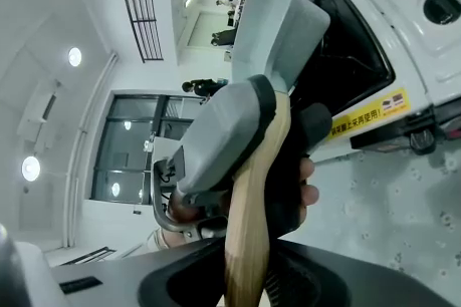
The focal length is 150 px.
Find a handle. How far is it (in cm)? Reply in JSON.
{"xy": [252, 211], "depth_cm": 8.3}
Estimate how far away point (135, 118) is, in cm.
321.3
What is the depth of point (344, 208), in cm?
18.9
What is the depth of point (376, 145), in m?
0.094
